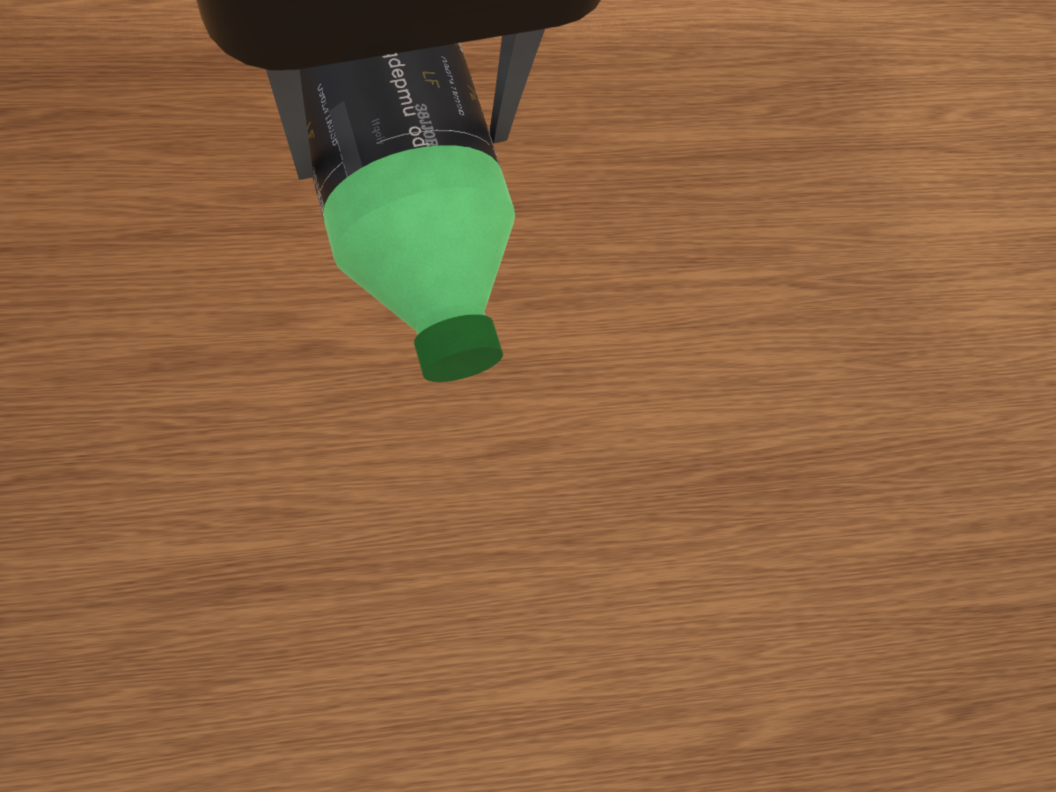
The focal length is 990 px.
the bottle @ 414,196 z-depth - 339 mm
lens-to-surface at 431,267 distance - 346 mm
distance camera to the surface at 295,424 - 1166 mm
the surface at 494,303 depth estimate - 1249 mm
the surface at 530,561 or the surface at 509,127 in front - the surface at 509,127
